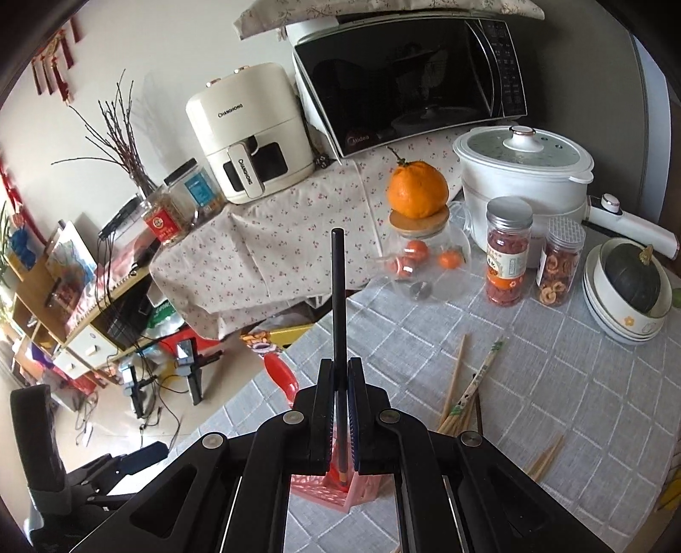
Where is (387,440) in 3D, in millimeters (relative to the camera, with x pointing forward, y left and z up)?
(70, -14, -42)

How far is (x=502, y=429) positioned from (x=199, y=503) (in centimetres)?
29.9

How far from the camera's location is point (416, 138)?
45.1 centimetres

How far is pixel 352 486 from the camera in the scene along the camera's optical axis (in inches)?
6.53

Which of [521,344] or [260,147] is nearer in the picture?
[521,344]

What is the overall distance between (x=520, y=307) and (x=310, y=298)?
534 millimetres

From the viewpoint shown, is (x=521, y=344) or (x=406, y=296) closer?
(x=521, y=344)

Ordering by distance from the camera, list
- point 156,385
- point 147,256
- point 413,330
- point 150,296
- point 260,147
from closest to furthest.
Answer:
1. point 413,330
2. point 260,147
3. point 147,256
4. point 150,296
5. point 156,385

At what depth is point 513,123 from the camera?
1.302 feet

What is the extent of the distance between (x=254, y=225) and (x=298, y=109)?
0.278 m

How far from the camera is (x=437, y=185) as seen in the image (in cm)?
27.8

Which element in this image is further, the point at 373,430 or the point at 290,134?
the point at 290,134

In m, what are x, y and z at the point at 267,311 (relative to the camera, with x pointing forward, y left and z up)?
(0.676, 0.199, -0.031)

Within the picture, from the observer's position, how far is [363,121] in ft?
1.260

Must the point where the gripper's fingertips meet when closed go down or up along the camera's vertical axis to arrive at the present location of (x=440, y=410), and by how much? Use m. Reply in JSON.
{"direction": "down", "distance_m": 0.094}

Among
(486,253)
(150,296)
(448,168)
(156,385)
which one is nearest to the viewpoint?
(486,253)

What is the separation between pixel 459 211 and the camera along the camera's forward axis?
1.450ft

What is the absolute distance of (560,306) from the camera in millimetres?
283

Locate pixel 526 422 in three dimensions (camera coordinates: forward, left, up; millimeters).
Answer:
(218, -208, -139)

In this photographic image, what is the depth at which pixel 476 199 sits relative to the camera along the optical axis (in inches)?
12.93

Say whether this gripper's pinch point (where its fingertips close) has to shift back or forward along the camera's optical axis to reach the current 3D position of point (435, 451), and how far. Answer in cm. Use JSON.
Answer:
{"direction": "back", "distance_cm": 6.5}

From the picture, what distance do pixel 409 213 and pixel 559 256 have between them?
0.205 m

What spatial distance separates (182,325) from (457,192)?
2.745 feet

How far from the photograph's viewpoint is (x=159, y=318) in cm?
68.0

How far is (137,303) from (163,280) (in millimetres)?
328

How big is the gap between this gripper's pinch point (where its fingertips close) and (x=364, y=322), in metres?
0.272

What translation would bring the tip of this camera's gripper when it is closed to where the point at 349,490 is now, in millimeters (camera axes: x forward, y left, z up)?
(34, -4, -111)
